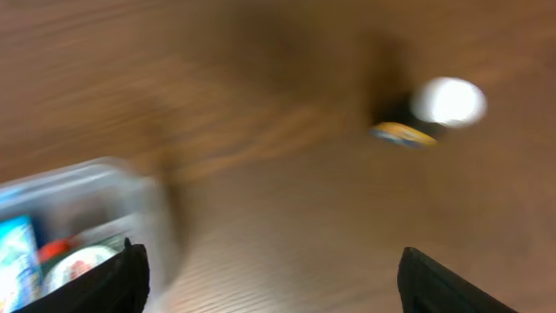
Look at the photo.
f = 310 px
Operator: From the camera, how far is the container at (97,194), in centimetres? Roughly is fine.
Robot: 31 centimetres from the camera.
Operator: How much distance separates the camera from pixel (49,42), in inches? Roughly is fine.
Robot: 13 inches from the camera.
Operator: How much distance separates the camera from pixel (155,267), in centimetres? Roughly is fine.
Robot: It's roughly 30 centimetres from the lens.
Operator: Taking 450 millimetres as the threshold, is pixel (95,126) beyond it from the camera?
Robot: No.
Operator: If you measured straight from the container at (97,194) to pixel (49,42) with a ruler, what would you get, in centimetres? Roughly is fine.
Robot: approx 17 centimetres
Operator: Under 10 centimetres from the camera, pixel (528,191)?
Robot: No.
